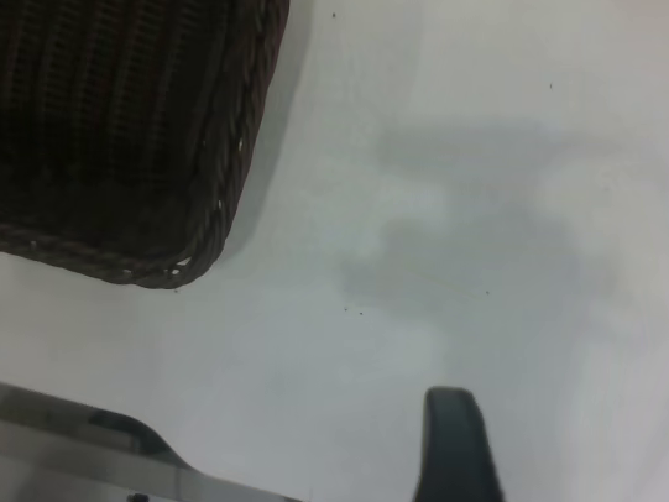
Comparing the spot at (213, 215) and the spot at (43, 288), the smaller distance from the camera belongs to the spot at (213, 215).
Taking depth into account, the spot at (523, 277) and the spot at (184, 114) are 22.7 cm apart.
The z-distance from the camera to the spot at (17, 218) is 37.2 cm.
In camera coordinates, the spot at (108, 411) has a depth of 48.7 cm.
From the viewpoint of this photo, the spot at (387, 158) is 46.1 cm away.
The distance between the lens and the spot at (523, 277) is 46.6 cm.
